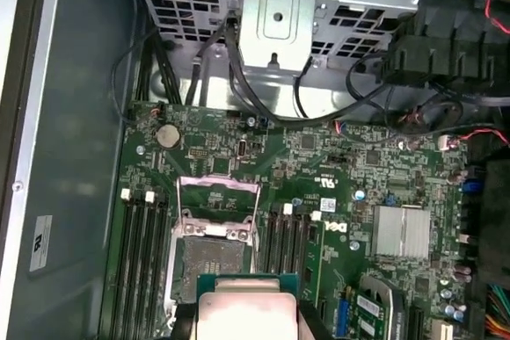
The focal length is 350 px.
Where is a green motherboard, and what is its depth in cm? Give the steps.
Position in the image: (332, 188)
Endpoints: (112, 225), (457, 255)
Apparent size = sqrt((457 - 112)^2 + (255 - 225)^2) = 346 px
Physical size ≈ 30.0 cm
Distance from the camera = focal length * physical size / apparent size = 350 * 30.0 / 346 = 30.3 cm
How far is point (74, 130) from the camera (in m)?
0.22
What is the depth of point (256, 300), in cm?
14.8
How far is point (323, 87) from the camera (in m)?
0.33
